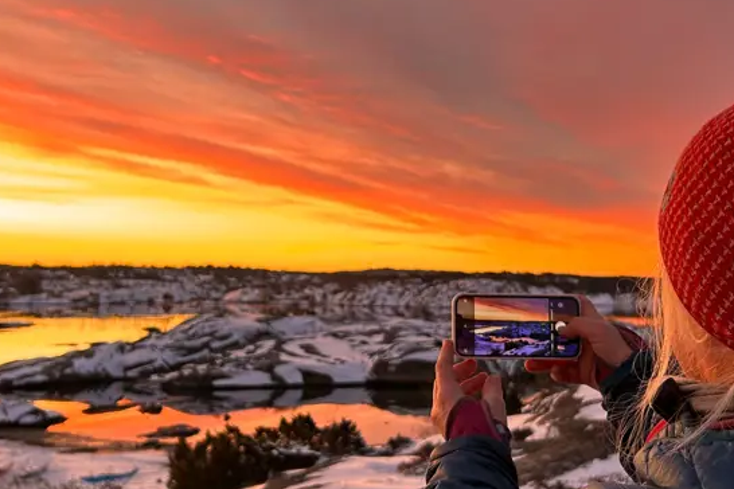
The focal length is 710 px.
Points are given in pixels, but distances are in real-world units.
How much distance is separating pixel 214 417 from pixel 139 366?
48.4 ft

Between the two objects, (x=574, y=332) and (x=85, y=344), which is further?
(x=85, y=344)

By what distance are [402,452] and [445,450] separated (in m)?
14.6

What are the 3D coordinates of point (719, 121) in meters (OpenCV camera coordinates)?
(0.61, -0.21, 1.23)

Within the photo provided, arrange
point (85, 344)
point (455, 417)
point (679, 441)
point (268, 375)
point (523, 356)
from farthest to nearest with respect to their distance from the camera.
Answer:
1. point (85, 344)
2. point (268, 375)
3. point (523, 356)
4. point (455, 417)
5. point (679, 441)

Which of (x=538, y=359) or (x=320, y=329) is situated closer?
(x=538, y=359)

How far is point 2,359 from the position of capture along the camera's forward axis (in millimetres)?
46656

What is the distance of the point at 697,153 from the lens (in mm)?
1218

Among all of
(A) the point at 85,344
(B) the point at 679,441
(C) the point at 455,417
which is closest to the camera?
(B) the point at 679,441

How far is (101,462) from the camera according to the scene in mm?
19741

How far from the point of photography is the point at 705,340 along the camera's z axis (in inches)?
50.2

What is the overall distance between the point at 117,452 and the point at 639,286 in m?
22.7

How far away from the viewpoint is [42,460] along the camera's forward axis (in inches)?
789

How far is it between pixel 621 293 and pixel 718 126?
1.82 feet

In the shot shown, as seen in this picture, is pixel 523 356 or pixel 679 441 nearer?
pixel 679 441

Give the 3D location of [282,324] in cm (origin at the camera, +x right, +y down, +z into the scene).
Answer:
(-756, 731, 6363)

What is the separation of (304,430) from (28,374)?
81.1 ft

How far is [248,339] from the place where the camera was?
181 ft

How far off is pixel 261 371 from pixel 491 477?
1575 inches

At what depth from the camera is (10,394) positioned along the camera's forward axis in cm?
3496

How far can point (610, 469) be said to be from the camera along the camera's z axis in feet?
25.7

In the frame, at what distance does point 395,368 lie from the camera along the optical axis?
39674mm

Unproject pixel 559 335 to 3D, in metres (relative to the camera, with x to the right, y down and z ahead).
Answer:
(0.57, 0.27, 2.10)
